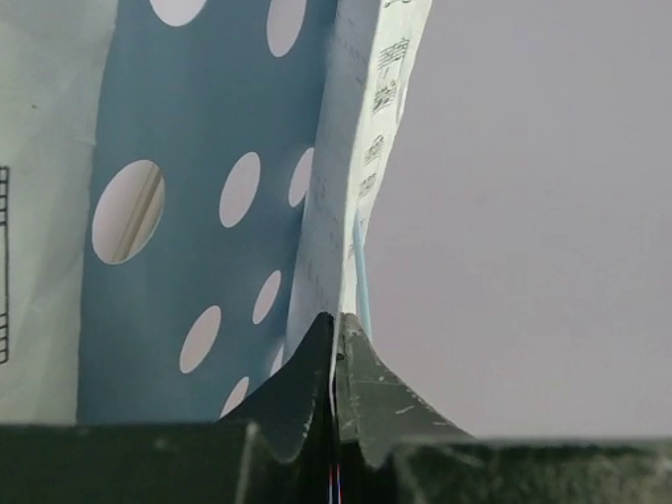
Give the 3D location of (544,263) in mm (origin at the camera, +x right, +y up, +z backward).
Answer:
(218, -13, -596)

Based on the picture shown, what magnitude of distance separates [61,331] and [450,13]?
601 mm

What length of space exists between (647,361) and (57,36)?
62.5cm

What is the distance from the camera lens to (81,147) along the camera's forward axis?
81 millimetres

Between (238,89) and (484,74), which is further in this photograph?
(484,74)

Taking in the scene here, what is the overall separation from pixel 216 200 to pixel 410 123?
52.6cm

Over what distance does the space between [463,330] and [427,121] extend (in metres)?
0.233

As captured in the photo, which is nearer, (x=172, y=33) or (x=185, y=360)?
(x=172, y=33)

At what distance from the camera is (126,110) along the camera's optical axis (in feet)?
0.289

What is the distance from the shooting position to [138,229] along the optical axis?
0.102m

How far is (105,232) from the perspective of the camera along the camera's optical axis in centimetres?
9.3

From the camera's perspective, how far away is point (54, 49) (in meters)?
0.070

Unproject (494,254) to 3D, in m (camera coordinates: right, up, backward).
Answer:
(0.170, -0.003, -0.613)

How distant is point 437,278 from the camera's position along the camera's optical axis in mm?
639

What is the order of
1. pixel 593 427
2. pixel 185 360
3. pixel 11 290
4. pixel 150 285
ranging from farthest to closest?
pixel 593 427, pixel 185 360, pixel 150 285, pixel 11 290

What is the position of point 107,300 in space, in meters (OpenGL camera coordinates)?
(-0.040, -0.009, -0.100)

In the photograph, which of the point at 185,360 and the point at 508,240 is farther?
the point at 508,240

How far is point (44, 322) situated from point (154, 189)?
31 millimetres

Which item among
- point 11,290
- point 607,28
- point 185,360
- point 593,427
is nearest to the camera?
point 11,290

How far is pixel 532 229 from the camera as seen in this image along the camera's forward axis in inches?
23.49

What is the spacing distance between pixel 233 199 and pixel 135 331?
40mm

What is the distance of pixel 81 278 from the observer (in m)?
0.090

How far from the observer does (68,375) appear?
92mm
